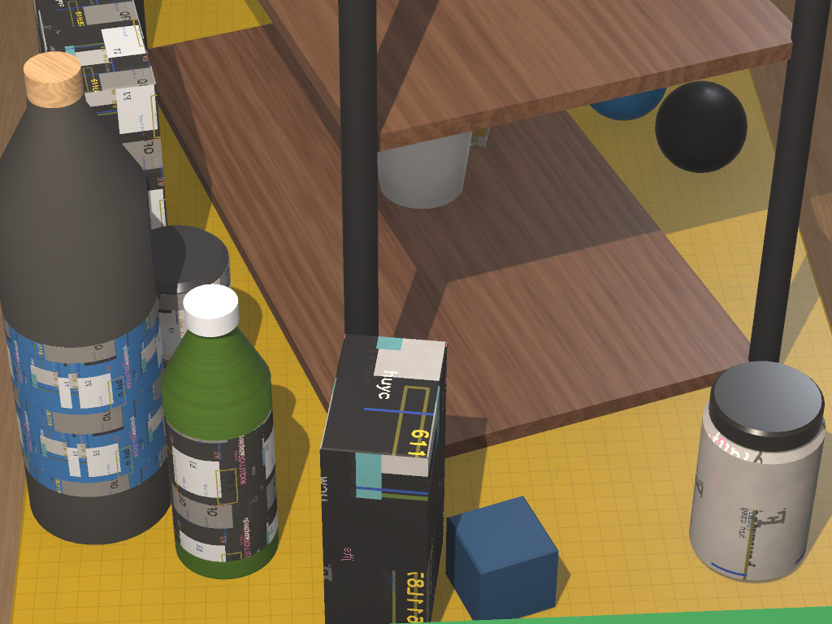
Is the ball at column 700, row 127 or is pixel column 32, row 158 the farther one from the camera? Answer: The ball at column 700, row 127.
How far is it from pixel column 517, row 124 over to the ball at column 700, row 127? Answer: About 15 centimeters.
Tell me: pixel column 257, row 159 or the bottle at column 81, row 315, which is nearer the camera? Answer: The bottle at column 81, row 315.
